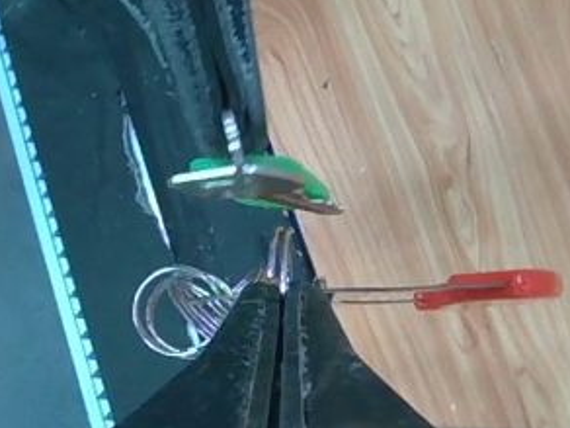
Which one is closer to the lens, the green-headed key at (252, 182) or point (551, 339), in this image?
green-headed key at (252, 182)
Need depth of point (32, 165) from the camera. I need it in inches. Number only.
17.5
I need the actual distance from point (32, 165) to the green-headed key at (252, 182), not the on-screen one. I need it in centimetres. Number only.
31.7
